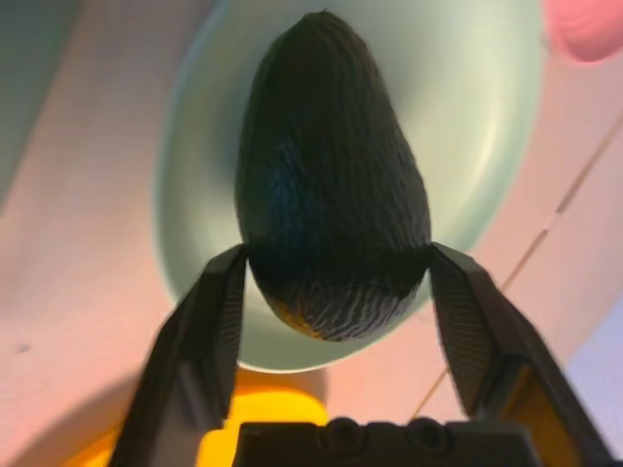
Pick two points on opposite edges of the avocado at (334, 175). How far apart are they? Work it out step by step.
Real size ≈ 5.0 cm
Endpoints: (237, 212), (409, 148)
Apparent size = √((409 - 237)² + (212 - 148)²) = 184 px
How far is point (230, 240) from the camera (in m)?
0.165
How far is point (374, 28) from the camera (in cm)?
15.0
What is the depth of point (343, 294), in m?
0.102
